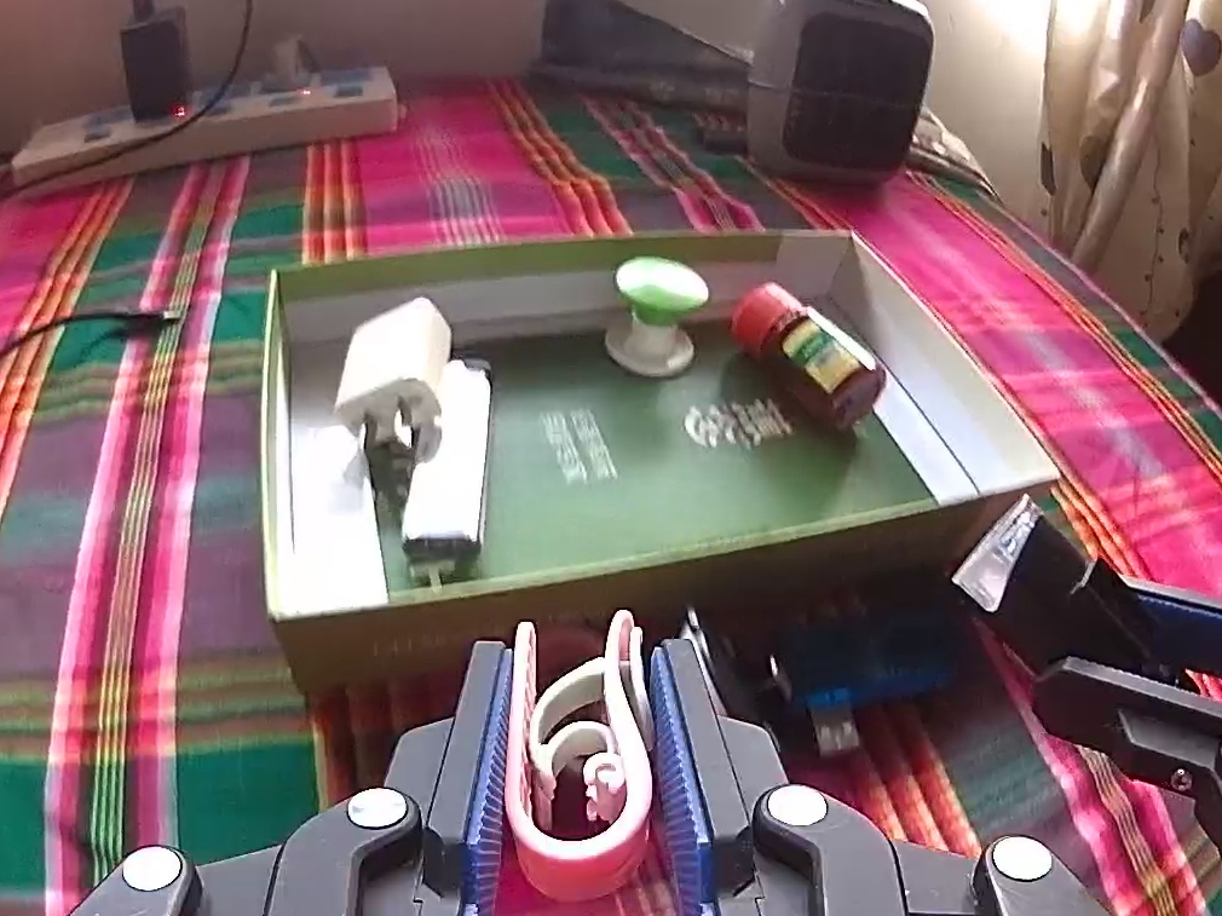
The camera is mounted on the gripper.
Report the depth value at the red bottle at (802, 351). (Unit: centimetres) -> That's 25.2 centimetres.
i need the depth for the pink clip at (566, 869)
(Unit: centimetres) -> 10.0 centimetres.
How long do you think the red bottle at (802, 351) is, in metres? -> Around 0.063 metres, longest side.
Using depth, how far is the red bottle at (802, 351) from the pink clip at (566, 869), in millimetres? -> They're about 200 millimetres apart.
